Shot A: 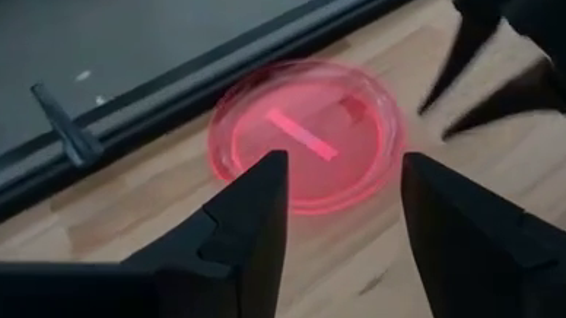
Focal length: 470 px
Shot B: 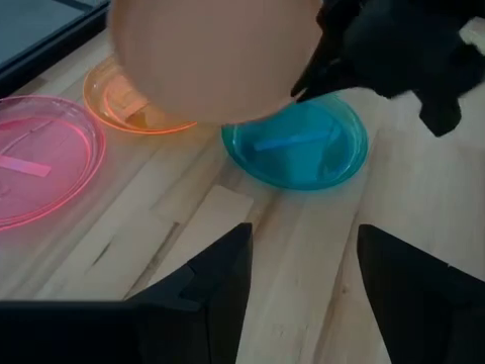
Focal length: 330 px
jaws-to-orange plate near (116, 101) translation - Left 0.194 metres / up 0.019 metres / forward 0.276 metres.
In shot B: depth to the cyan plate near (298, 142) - 0.361 metres.
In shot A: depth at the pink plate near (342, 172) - 0.362 metres.
